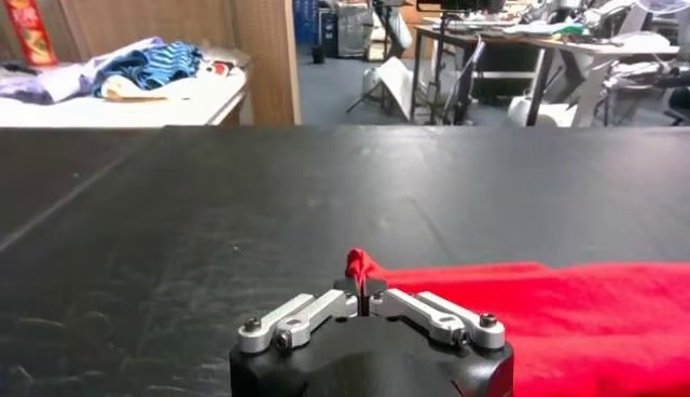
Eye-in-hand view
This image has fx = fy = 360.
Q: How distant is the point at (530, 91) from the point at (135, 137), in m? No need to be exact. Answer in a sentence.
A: As the crow flies, the point at (135, 137) to the point at (530, 91) is 3.78 metres.
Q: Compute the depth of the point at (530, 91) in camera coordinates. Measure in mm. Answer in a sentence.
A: From where the picture was taken, the point at (530, 91) is about 3459 millimetres away.
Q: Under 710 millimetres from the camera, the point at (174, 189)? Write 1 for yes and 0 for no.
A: 1
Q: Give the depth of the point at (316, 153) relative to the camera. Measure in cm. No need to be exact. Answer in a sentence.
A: The estimated depth of the point at (316, 153) from the camera is 44 centimetres.
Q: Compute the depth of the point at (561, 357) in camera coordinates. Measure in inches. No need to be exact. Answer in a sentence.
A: From the viewpoint of this photo, the point at (561, 357) is 7 inches away.
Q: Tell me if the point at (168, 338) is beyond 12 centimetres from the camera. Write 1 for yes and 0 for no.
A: 1
